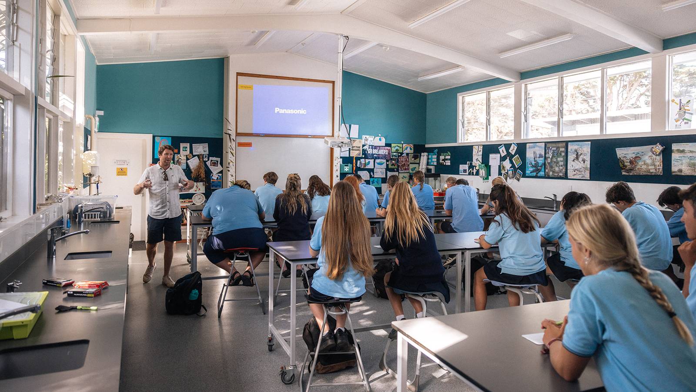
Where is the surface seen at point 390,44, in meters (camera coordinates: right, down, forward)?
(0.64, -2.29, 7.00)

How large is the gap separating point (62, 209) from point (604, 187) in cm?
665

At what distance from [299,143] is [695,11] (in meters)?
6.15

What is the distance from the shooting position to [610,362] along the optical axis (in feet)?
4.12

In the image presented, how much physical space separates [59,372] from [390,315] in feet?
11.0

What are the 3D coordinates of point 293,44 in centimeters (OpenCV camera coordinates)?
(-96, -265, 809)

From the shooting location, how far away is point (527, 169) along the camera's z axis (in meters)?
7.74

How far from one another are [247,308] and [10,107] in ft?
8.35

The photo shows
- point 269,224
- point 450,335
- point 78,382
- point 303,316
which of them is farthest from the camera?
point 269,224

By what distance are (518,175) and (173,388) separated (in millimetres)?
6638

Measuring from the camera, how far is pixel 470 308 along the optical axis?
449 centimetres

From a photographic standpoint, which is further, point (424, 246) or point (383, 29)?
point (383, 29)

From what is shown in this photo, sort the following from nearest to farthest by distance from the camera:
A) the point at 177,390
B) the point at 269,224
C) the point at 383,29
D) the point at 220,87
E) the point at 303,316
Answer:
the point at 177,390, the point at 303,316, the point at 269,224, the point at 383,29, the point at 220,87

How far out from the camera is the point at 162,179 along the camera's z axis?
16.1ft

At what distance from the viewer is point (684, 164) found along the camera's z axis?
558 centimetres

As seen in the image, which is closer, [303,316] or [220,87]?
[303,316]

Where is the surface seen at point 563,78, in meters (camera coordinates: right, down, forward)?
(3.35, -1.83, 7.21)

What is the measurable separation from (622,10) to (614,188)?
2549 millimetres

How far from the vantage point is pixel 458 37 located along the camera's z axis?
22.1 feet

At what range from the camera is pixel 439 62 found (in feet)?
27.2

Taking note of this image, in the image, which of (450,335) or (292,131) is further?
(292,131)

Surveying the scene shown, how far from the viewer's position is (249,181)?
8422 mm

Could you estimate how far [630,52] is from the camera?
6.18 meters
